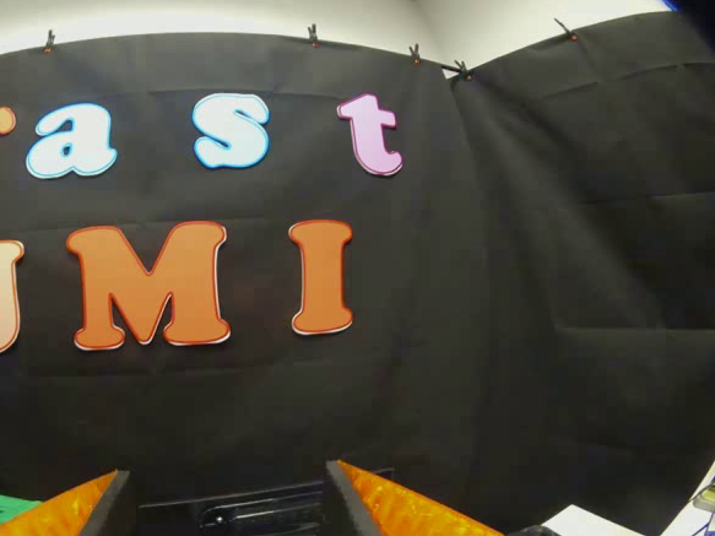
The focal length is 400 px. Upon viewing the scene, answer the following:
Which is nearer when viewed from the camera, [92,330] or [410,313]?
[92,330]

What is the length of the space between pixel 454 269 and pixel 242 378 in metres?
0.752

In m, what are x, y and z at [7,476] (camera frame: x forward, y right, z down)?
(0.602, -0.902, 0.663)

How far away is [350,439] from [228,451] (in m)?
0.351

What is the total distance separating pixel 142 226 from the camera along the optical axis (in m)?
0.819

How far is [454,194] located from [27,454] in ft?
5.177

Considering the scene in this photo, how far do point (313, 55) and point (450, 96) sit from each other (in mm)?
577

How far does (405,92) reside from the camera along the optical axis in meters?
1.267

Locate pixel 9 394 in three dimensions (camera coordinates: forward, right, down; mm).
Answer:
(631, -824, 350)

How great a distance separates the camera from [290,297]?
98.9cm

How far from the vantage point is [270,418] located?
944 mm

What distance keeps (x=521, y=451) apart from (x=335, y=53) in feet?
5.379

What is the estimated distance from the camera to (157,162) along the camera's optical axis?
84.4 centimetres

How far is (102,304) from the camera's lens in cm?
76.3

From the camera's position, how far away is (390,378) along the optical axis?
1.108 m

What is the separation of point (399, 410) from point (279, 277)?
577mm

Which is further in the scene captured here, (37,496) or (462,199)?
(462,199)

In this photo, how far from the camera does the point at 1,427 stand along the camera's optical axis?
61.1 cm

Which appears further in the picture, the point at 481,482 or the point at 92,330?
the point at 481,482

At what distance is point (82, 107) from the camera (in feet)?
2.461

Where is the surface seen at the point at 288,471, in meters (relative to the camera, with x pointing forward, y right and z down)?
(0.953, -0.153, 0.645)
